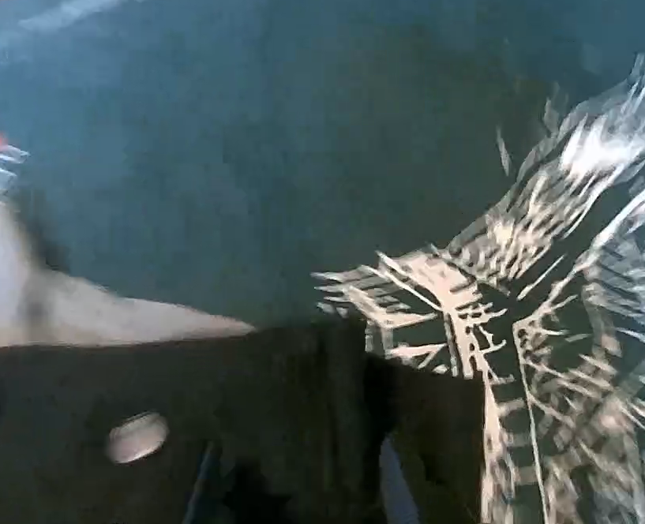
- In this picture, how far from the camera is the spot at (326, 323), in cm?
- Estimated at 14.6 centimetres.
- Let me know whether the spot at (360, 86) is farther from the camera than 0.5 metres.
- No
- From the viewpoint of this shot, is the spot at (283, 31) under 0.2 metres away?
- No
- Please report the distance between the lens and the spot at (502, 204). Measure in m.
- That's 0.150 metres.
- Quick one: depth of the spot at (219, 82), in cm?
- About 25.1 centimetres from the camera.
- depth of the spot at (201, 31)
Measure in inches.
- It's roughly 12.0 inches from the lens.
